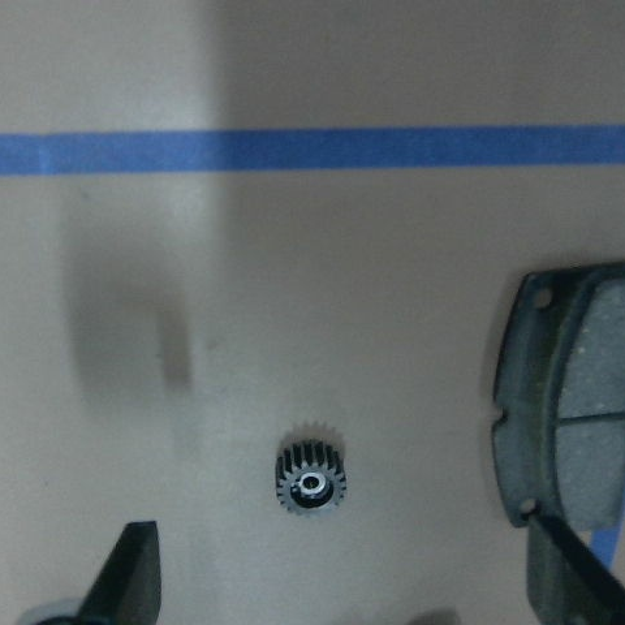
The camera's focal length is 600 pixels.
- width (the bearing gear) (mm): 21
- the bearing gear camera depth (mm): 188
